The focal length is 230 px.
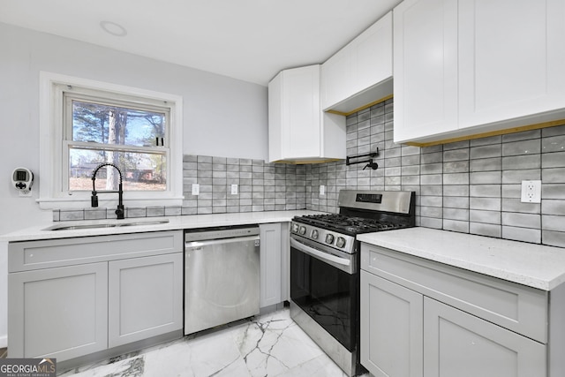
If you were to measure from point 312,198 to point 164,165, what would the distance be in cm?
173

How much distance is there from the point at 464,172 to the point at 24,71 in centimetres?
332

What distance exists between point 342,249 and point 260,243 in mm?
833

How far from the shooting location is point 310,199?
9.80 feet

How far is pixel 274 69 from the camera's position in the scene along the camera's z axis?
8.02 feet

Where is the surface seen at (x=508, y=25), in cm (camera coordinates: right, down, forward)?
(103, -75, 106)

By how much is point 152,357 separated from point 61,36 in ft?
8.65

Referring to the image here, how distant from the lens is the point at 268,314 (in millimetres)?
2225

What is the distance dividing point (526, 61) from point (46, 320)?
2.92m

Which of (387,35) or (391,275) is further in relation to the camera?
(387,35)

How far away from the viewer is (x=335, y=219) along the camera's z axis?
2.00 metres

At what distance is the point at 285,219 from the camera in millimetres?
2189

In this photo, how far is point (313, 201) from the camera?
9.59 feet

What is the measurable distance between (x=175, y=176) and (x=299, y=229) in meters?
1.38

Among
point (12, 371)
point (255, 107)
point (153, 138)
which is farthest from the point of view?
point (255, 107)

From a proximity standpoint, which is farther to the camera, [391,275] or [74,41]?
[74,41]

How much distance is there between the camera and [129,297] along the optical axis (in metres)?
1.64

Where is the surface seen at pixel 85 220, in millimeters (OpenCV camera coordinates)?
(-1681, 271, 1975)

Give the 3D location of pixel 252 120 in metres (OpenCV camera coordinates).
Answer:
(-0.36, -0.81, 2.76)

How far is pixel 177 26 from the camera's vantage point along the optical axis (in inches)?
70.7

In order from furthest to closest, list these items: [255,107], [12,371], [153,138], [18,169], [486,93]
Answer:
[255,107], [153,138], [18,169], [12,371], [486,93]

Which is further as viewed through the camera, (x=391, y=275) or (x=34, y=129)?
(x=34, y=129)

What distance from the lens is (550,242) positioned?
117cm
